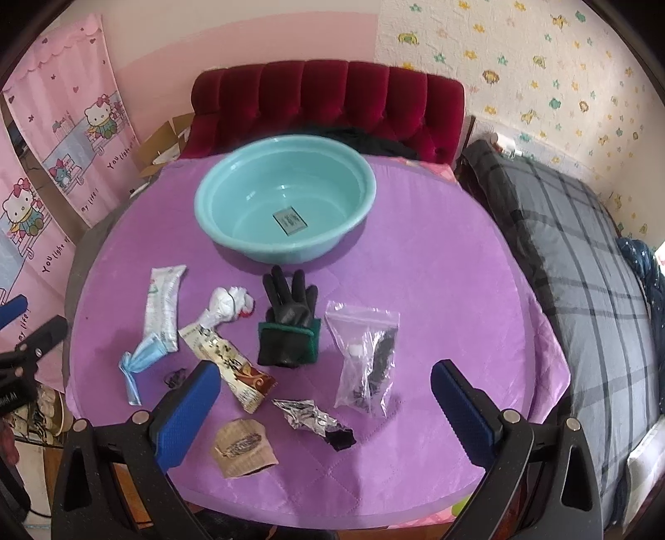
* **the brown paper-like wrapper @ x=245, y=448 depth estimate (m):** 0.23
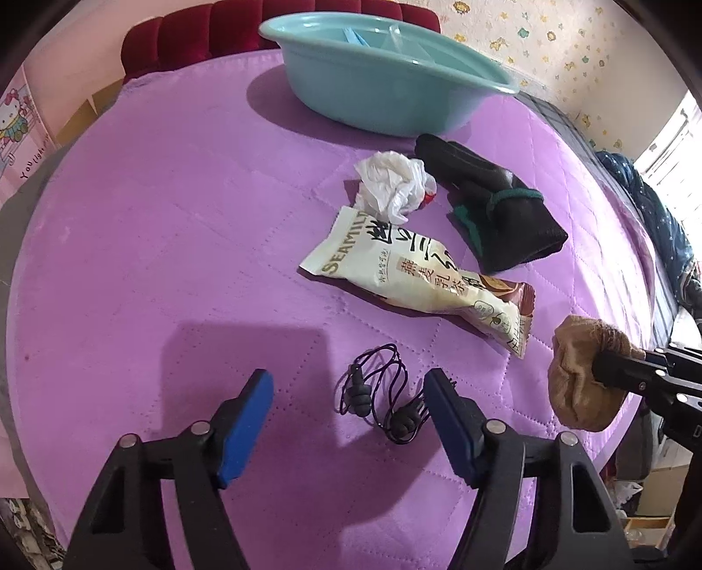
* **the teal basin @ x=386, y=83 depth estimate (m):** 0.15
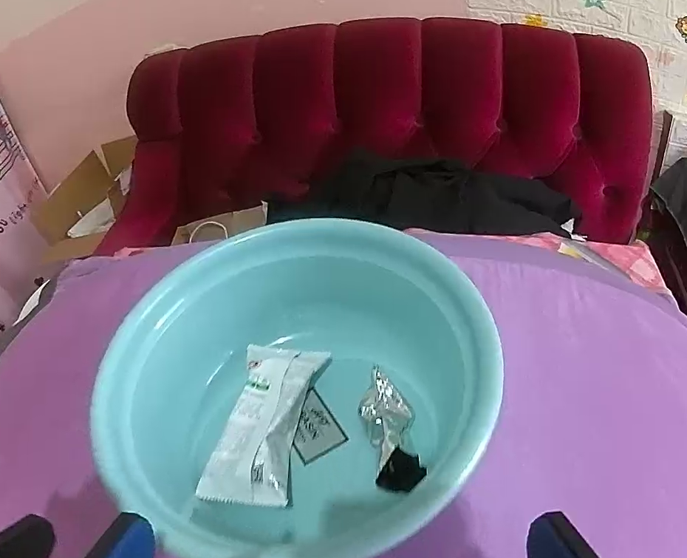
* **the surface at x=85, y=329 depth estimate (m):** 0.45
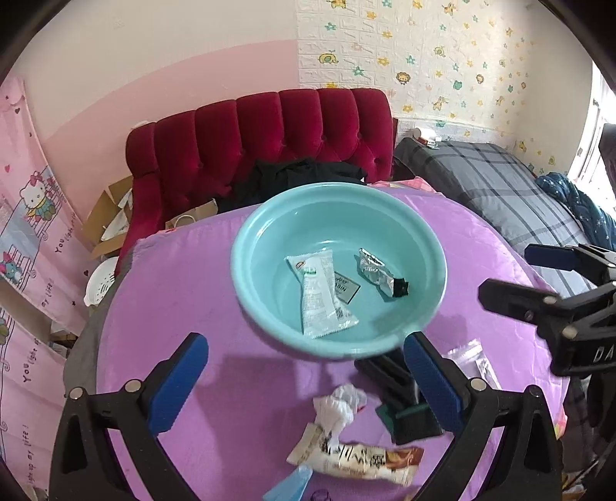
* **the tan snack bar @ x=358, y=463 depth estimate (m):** 0.19
